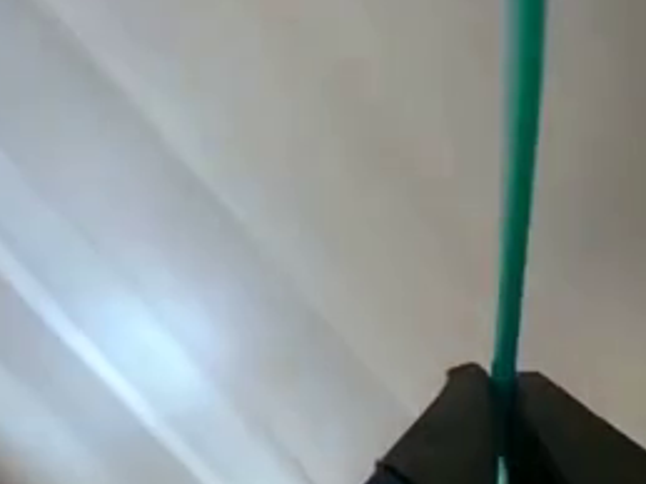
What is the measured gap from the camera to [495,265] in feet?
0.432

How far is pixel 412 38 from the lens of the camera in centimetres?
11.8

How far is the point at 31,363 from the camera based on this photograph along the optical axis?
0.828ft

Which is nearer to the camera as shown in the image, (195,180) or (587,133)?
(587,133)

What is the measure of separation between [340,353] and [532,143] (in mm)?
69

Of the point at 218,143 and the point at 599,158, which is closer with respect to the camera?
the point at 599,158

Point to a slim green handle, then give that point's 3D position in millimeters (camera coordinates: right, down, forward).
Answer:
(515, 116), at (28, -18, 115)

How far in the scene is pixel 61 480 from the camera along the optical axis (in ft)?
0.956

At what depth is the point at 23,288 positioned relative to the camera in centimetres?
22.8

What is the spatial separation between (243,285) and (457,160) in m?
0.065

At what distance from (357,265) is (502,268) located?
3.1cm

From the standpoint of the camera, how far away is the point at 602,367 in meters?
0.130

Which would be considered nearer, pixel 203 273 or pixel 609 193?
pixel 609 193

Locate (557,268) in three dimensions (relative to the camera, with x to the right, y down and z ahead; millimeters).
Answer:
(37, 4, 125)

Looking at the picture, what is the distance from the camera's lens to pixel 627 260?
116 mm

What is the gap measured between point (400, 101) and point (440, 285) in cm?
3.5

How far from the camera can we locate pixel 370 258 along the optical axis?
147mm

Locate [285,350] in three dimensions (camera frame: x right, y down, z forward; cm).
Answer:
(-0.8, 2.4, 17.7)
